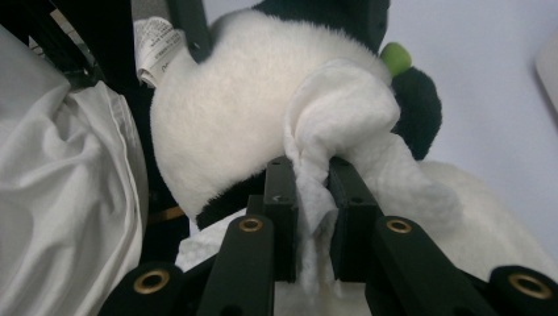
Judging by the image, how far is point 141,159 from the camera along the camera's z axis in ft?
1.04

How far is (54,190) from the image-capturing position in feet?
0.79

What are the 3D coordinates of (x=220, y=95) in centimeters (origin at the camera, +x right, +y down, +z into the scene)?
(-2.7, -2.8, 13.0)

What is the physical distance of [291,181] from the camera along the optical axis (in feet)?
0.28

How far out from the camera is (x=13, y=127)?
0.832 ft

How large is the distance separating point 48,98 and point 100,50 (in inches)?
7.37

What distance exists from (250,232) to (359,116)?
4.8 centimetres

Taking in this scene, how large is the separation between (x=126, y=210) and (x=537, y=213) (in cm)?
34.0

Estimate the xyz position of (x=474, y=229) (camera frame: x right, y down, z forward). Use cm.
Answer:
(5.7, 2.1, 8.3)

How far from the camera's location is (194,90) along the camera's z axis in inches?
5.24

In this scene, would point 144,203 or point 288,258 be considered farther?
point 144,203

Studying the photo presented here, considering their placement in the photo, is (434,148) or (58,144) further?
(58,144)

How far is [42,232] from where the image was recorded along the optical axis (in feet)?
0.75

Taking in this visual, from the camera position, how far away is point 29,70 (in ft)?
0.97

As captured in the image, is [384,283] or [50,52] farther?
[50,52]

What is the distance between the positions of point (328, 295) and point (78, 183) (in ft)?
0.83

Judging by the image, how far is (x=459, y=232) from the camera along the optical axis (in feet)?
0.27
